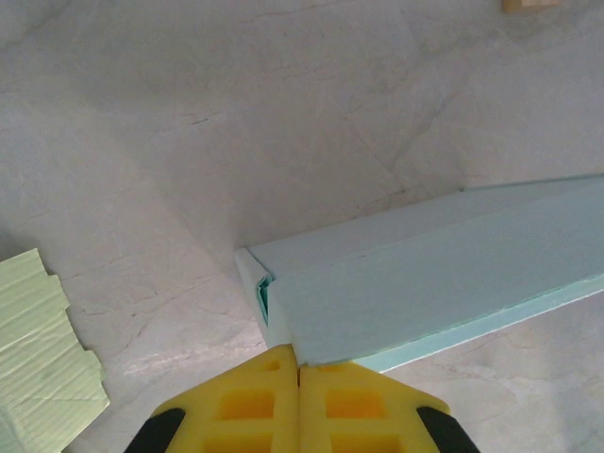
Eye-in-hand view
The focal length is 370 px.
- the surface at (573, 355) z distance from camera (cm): 29.7
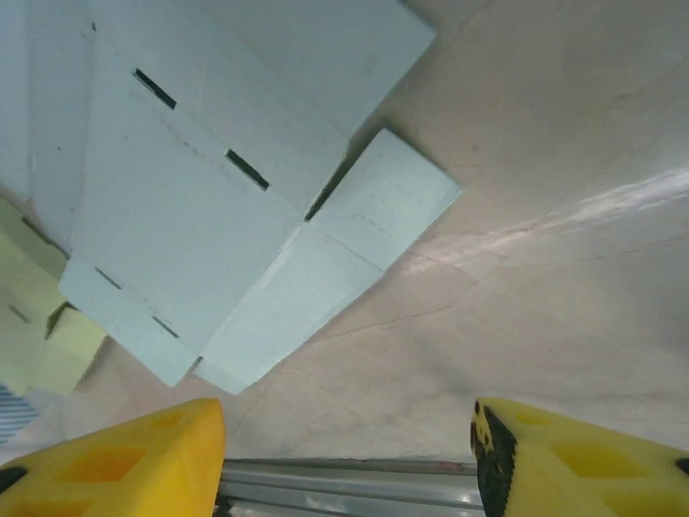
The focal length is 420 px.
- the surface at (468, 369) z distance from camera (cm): 18.6
